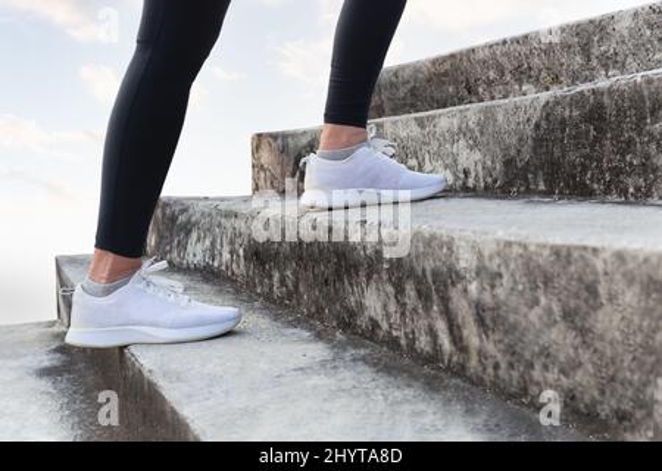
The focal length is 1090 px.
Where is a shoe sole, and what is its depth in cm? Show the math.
Position in the image: (144, 334)
Edges: (65, 340), (240, 321)
Size in pixels = sqrt((240 - 65)**2 + (340 - 321)**2) = 176 px
Real size ~ 26.6 cm
Distance = focal length * real size / size in pixels = 1090 * 26.6 / 176 = 164.7 cm
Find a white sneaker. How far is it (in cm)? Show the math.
Position in the image: (144, 314)
Edges: (71, 317), (239, 312)
Size in pixels = sqrt((239 - 71)**2 + (317 - 312)**2) = 168 px
Real size ~ 25.4 cm
Distance = focal length * real size / size in pixels = 1090 * 25.4 / 168 = 164.8 cm
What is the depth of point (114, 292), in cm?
164.1
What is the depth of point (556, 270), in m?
1.267
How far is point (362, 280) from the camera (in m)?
1.594
